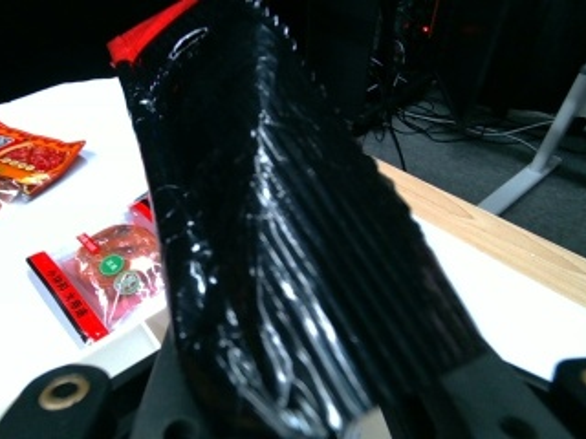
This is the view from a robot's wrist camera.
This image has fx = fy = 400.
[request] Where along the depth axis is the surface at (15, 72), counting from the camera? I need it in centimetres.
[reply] I'd say 94.3 cm.
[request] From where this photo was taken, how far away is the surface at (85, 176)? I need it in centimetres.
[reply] Close to 38.0 cm.
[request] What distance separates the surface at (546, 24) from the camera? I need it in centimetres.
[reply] It's 159.0 cm away.
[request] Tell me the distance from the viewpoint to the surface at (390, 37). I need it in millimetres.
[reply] About 1663 mm.
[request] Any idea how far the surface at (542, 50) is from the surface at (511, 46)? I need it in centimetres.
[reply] Roughly 11.0 cm in a straight line.
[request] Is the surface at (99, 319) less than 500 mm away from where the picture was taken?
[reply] Yes
